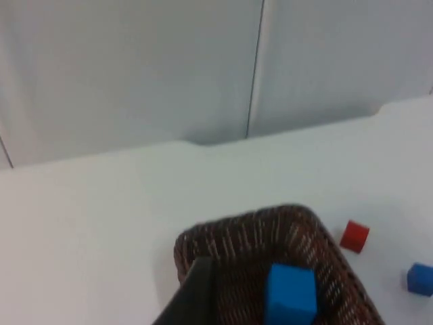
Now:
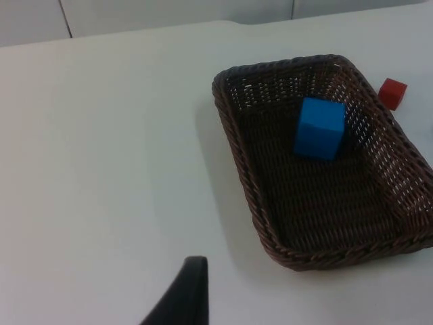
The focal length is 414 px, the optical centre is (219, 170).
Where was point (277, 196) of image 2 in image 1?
out of view
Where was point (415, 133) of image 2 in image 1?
[382, 283]
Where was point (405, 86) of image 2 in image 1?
[367, 229]
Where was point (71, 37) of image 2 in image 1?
[12, 167]
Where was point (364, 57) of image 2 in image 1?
[322, 186]
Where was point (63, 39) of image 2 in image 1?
[4, 170]
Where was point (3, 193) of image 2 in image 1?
out of view
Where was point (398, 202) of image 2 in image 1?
out of view
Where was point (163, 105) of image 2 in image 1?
[118, 257]
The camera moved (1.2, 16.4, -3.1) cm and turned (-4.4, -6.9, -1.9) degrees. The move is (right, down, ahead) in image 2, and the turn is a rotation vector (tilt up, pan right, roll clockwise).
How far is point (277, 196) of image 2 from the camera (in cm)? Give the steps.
In image 1: out of view, so can't triangulate
Estimated depth ≈ 48.1 cm
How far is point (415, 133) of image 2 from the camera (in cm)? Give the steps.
In image 1: (382, 283)
Lens distortion: small
With the camera's turn undone = (382, 283) rotated by (4.4, 6.9, 1.9) degrees = (435, 261)
Parallax in y = 261 - 133 = 128 px
Pixels from centre = 261 - 170 = 91 px
Depth = (focal length * move down - pixels from centre * move ahead) / parallax = (414 * 16.4 - 91 * (-3.1)) / 128 = (6789.6 - (-282.1)) / 128 = 7071.7 / 128 = 55.2 cm
